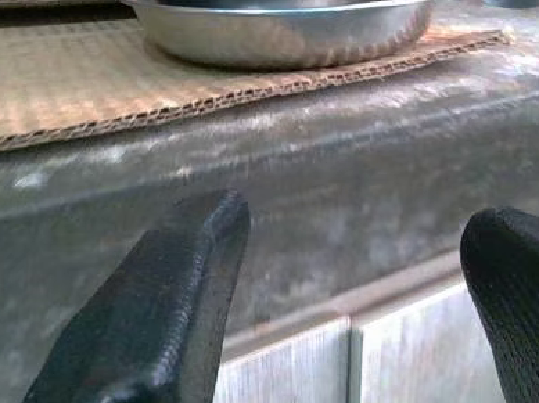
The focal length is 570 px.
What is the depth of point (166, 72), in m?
0.248
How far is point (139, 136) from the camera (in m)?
0.194
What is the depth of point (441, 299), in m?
0.270
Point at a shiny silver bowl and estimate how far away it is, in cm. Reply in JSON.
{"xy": [239, 38], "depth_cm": 22.3}
